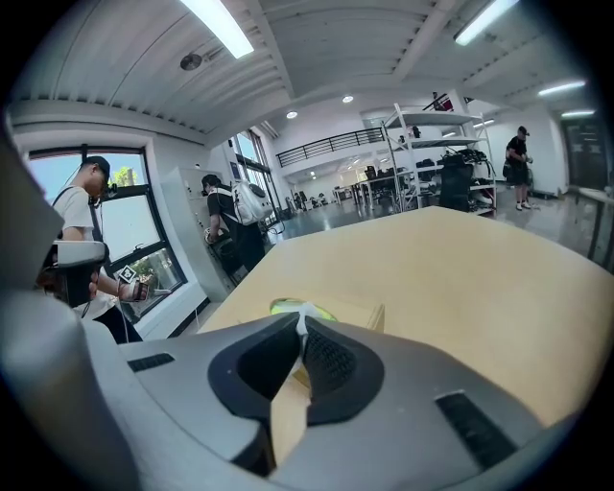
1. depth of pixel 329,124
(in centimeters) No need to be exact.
490 centimeters
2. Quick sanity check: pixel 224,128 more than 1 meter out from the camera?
Yes
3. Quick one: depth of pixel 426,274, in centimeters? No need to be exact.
26 centimeters
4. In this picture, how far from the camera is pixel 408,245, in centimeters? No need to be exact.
41 centimeters
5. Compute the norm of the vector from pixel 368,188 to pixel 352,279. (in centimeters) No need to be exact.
340 centimeters
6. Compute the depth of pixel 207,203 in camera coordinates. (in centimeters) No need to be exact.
128 centimeters
